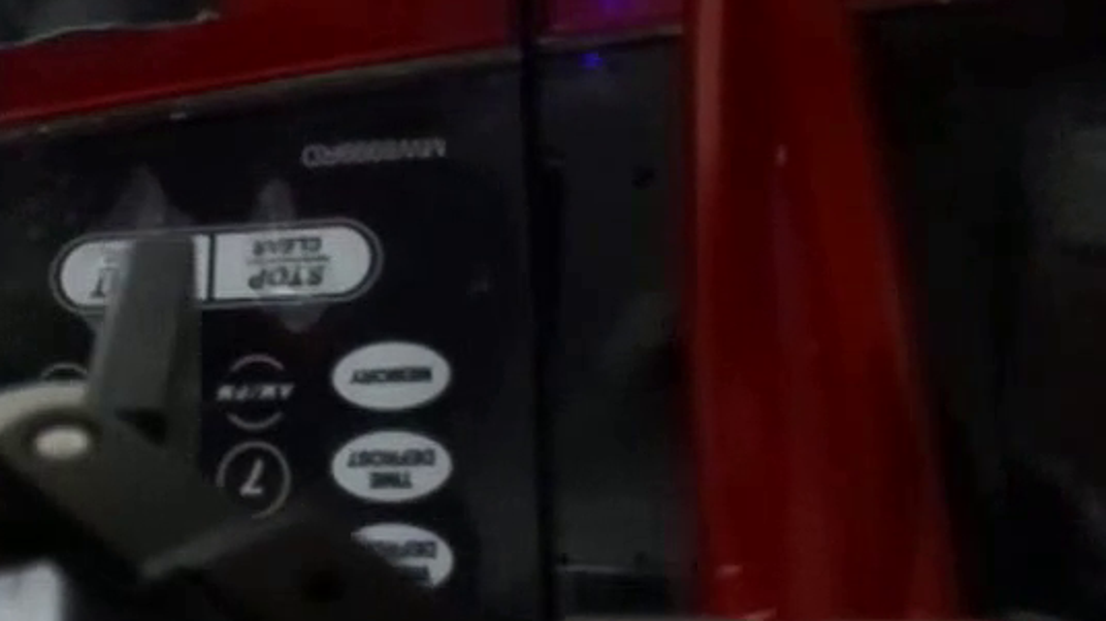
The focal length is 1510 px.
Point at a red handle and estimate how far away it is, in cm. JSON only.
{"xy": [799, 275], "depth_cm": 18.1}
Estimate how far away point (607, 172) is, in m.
0.224
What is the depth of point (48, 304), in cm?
24.1
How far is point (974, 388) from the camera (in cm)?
20.0
